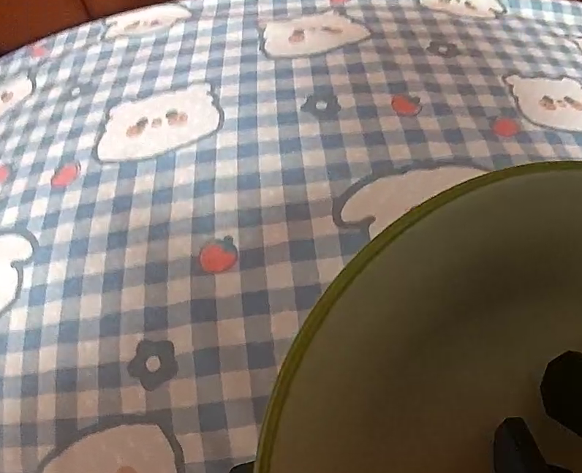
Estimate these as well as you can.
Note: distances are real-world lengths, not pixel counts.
How far is it from pixel 164,187 over to pixel 469,117? Answer in a sentence.
I get 22.9 cm.
what is distance of pixel 95,118 to the camera
Tell me briefly.
About 34.6 cm.
depth from camera for pixel 164,187
Answer in a sentence.
Its depth is about 29.5 cm.
Could you work out the distance between pixel 452,106 and pixel 519,415? Tell me briefly.
~28.2 cm
Estimate the camera's range to pixel 452,106. Tell me briefly.
Somewhere near 32.8 cm.
Could you work out the distance between pixel 279,259 and pixel 95,118? Tell me briefly.
Close to 21.7 cm.
Which one's nearer, pixel 519,415 or pixel 279,259? Tell me briefly.
Pixel 519,415, it seems.
